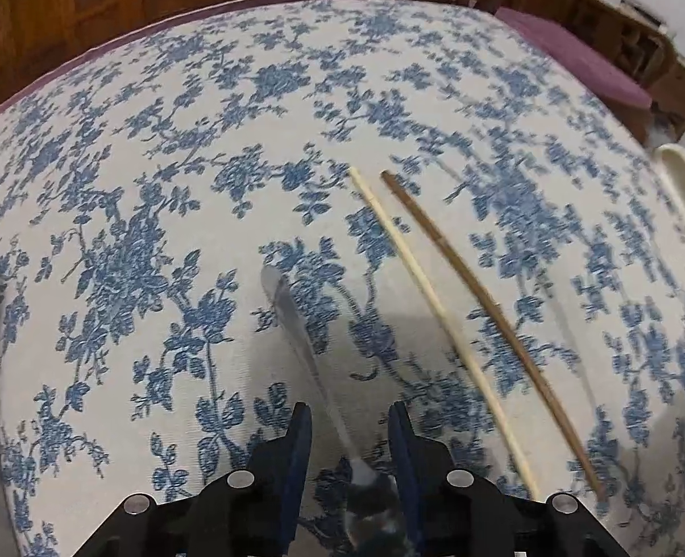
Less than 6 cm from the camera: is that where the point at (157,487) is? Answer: no
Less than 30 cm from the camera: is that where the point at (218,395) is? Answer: yes
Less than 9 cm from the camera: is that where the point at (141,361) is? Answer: no
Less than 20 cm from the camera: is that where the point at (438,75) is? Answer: no
